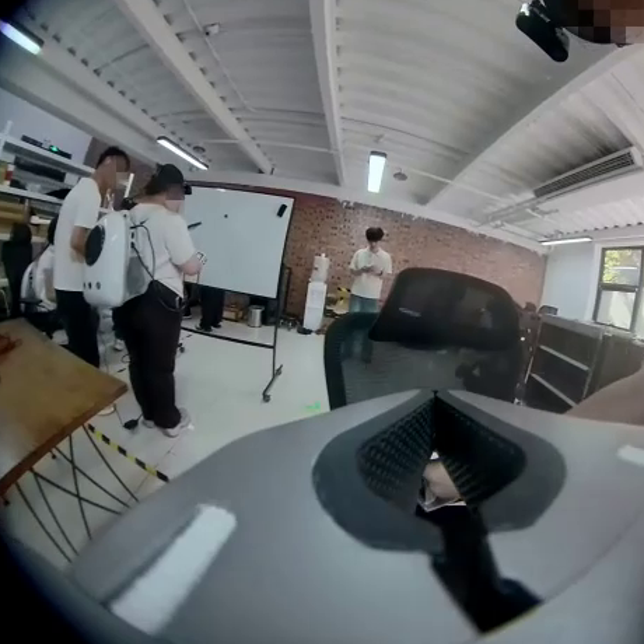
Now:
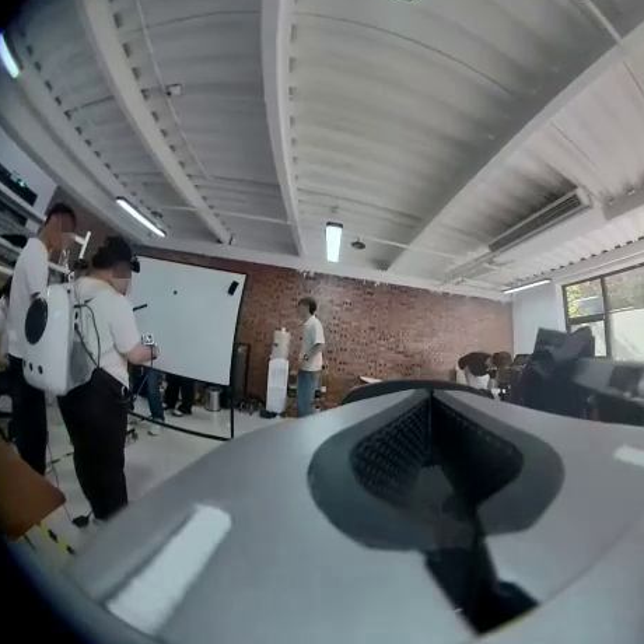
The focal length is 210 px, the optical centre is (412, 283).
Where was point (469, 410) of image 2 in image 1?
on the gripper
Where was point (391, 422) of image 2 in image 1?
on the gripper
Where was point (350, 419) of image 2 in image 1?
on the gripper
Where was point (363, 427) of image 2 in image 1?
on the gripper
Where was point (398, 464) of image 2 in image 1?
on the gripper
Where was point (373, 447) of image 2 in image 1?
on the gripper
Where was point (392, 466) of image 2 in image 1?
on the gripper
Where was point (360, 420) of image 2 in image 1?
on the gripper
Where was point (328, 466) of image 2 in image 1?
on the gripper
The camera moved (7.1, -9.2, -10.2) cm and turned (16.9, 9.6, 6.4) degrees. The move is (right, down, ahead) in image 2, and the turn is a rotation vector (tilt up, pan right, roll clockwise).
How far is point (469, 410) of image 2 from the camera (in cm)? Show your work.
Match in image 1: it moves with the camera, so can't triangulate
Estimated depth ≈ 8.2 cm
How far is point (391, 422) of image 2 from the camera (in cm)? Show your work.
Match in image 1: it moves with the camera, so can't triangulate
Estimated depth ≈ 7.5 cm
